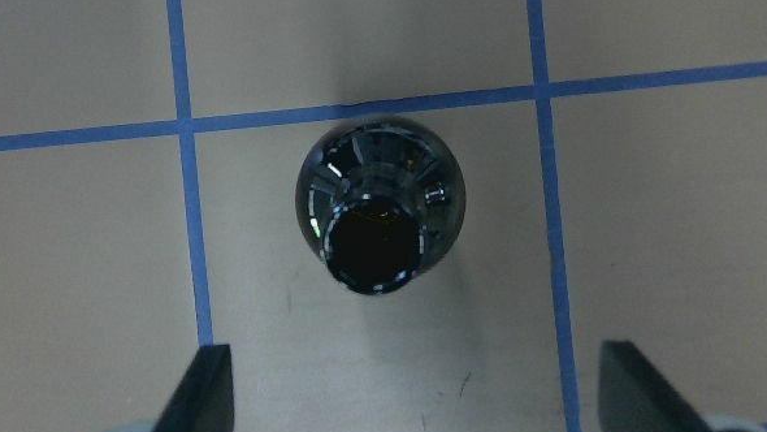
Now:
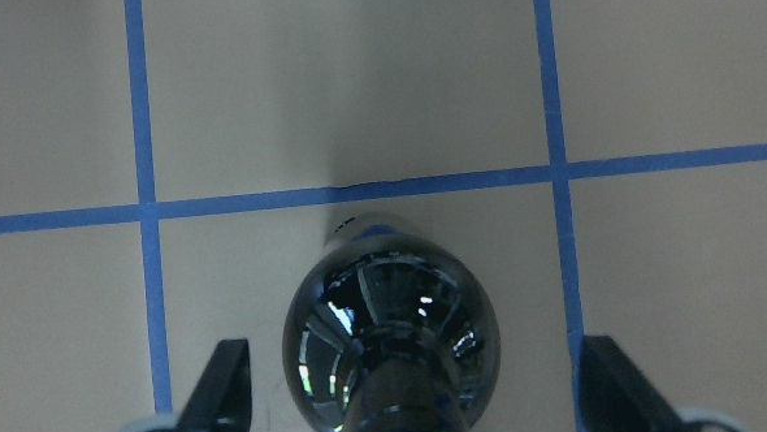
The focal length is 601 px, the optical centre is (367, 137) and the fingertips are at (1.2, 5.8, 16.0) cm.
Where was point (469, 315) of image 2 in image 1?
[442, 178]
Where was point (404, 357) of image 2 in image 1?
[386, 189]
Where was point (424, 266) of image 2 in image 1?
[410, 136]
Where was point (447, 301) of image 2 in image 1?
[426, 161]
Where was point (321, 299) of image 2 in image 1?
[322, 163]
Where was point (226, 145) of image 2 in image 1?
[252, 68]
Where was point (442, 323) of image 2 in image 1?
[420, 175]
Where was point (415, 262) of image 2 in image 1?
[403, 133]
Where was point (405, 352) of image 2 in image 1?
[386, 186]
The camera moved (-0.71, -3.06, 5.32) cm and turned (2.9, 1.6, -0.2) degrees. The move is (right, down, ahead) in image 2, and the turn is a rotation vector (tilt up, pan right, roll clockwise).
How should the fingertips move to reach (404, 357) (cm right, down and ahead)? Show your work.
In image 1: (386, 189)
Lens distortion: small
With the camera's turn undone = (386, 189) rotated by (-2.9, -1.6, 0.2) degrees = (369, 220)
Shift in y = 220 - 357 = -137 px
Pixels from centre = 220 - 137 = 83 px
Depth = (focal length · move down - pixels from centre · move ahead) / shift = (601 · (-3.06) - 83 · 5.32) / (-137) = (-1839.06 - 441.56) / (-137) = -2280.62 / (-137) = 16.6 cm
Right of the camera = (x - centre x) · depth / focal length = (404 - 367) · 16.6 / 601 = 1.0 cm
Down from the camera = (y - centre y) · depth / focal length = (357 - 137) · 16.6 / 601 = 6.1 cm
From the fingertips = (right, down, depth) - fingertips = (1.0, 6.1, 16.6) - (1.2, 5.8, 16.0) = (-0.2, 0.3, 0.6) cm
Between the fingers? maybe
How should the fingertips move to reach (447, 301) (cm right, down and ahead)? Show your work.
In image 1: (426, 161)
Lens distortion: small
With the camera's turn undone = (426, 161) rotated by (-2.9, -1.6, 0.2) degrees = (409, 192)
Shift in y = 192 - 301 = -109 px
Pixels from centre = 192 - 137 = 55 px
Depth = (focal length · move down - pixels from centre · move ahead) / shift = (601 · (-3.06) - 55 · 5.32) / (-109) = (-1839.06 - 292.6) / (-109) = -2131.66 / (-109) = 19.6 cm
Right of the camera = (x - centre x) · depth / focal length = (447 - 367) · 19.6 / 601 = 2.6 cm
Down from the camera = (y - centre y) · depth / focal length = (301 - 137) · 19.6 / 601 = 5.3 cm
From the fingertips = (right, down, depth) - fingertips = (2.6, 5.3, 19.6) - (1.2, 5.8, 16.0) = (1.4, -0.5, 3.6) cm
Between the fingers? no
